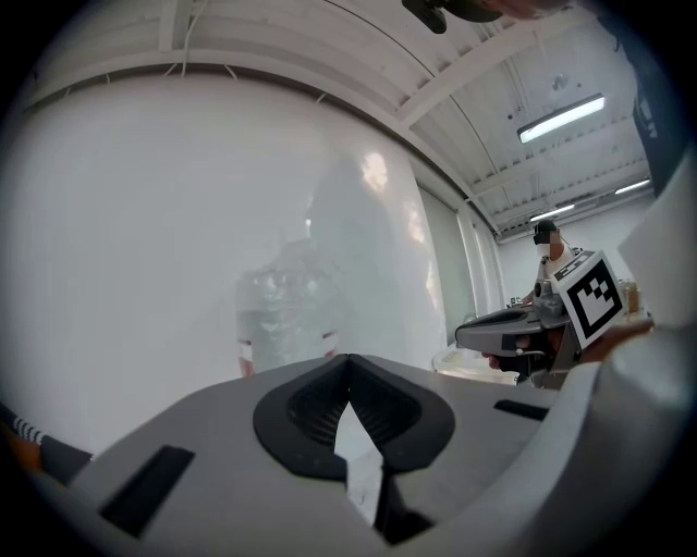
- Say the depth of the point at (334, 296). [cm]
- Maybe 64.1 cm.
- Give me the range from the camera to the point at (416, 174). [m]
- Approximately 1.687 m.
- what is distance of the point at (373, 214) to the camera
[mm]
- It's roughly 875 mm from the lens.
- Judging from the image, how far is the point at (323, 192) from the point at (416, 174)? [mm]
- The distance is about 1569 mm.
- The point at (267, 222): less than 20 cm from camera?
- no
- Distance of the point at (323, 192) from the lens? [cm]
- Maybe 71.3 cm.
